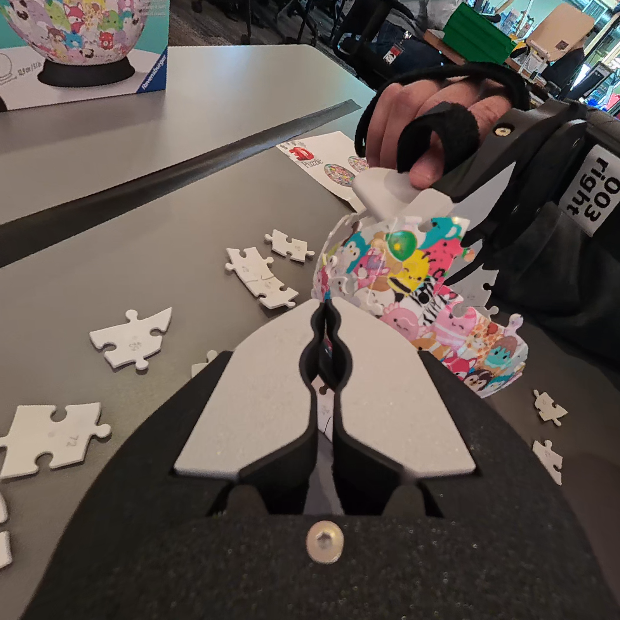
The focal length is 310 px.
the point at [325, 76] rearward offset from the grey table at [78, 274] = 39.4cm
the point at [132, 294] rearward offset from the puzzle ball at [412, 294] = 6.9cm
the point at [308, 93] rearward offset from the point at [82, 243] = 29.7cm
